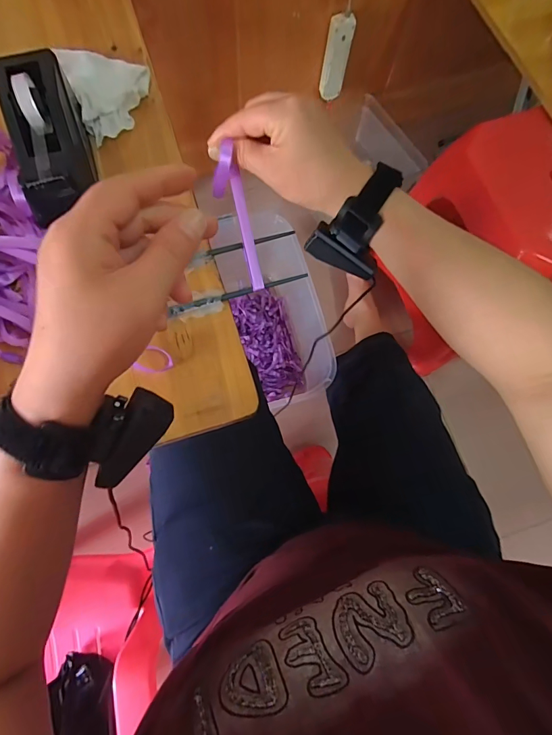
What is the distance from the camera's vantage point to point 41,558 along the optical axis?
23.0 cm

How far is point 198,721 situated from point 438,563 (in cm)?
17.8

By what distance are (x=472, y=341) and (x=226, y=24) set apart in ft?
3.161

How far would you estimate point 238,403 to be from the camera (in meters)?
0.347

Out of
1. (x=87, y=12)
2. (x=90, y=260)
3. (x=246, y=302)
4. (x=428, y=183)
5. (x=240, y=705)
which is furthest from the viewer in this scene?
(x=246, y=302)

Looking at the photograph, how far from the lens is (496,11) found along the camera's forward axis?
0.933 m

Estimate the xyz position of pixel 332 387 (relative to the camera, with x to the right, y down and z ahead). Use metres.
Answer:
(0.118, 0.043, 0.842)

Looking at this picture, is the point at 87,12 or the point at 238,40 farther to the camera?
the point at 238,40

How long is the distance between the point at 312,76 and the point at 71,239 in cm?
113.6

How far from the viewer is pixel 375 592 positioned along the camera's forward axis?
25.4cm

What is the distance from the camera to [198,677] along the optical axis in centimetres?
25.2

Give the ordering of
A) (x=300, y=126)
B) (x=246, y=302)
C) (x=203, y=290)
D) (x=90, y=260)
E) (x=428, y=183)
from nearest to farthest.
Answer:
(x=90, y=260), (x=300, y=126), (x=203, y=290), (x=428, y=183), (x=246, y=302)

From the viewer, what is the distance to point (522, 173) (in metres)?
0.727

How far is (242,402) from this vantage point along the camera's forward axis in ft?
1.140

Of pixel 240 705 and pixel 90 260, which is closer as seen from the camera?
pixel 90 260

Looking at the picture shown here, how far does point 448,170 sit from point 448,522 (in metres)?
0.674

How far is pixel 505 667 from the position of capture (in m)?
0.190

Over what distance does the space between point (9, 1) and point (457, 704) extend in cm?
75.5

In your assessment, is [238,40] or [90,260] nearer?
[90,260]

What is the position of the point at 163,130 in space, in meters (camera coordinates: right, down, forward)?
(-0.122, -0.256, 0.421)

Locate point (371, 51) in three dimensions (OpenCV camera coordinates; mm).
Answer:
(258, -861, 1094)

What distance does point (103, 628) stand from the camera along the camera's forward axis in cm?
66.2

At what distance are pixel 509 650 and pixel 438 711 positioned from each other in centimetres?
4.7
